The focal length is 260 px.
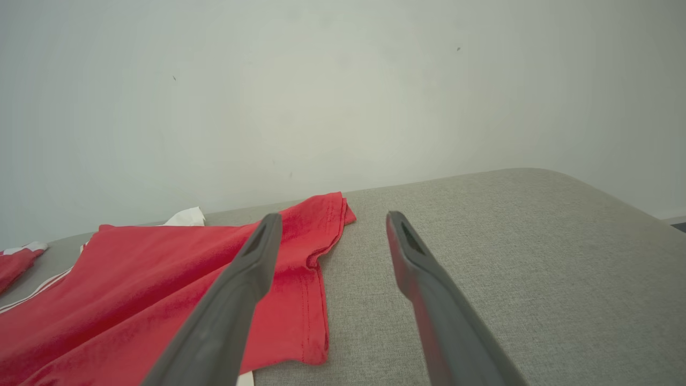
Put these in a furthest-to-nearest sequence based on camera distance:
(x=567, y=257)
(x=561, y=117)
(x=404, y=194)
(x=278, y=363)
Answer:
(x=561, y=117)
(x=404, y=194)
(x=567, y=257)
(x=278, y=363)

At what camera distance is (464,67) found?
513 millimetres

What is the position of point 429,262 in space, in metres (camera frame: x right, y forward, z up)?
(0.027, 0.083, -0.015)

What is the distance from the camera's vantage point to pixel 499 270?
241 mm

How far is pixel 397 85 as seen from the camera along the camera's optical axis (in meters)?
0.530

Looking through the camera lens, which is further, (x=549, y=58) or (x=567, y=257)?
(x=549, y=58)

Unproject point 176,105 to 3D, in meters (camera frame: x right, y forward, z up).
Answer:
(-0.362, 0.551, 0.232)

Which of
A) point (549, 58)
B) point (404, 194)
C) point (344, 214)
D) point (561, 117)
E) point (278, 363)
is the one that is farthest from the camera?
point (561, 117)

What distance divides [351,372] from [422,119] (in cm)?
51.5

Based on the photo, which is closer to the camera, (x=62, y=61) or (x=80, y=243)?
(x=80, y=243)

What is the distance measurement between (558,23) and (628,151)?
1.123ft

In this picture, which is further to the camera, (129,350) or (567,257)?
(567,257)

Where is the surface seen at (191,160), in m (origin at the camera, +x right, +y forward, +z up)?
(-0.357, 0.602, 0.126)

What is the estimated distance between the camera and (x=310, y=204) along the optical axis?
13.46 inches

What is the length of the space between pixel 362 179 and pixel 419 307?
21.78 inches

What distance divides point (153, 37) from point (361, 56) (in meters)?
0.415

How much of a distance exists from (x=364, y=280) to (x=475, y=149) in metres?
0.478

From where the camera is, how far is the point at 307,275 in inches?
10.22

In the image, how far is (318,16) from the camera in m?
0.482

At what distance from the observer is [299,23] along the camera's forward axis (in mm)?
486

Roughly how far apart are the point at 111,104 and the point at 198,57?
23.3 cm

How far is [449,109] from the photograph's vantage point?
549mm

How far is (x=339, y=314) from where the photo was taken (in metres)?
0.224
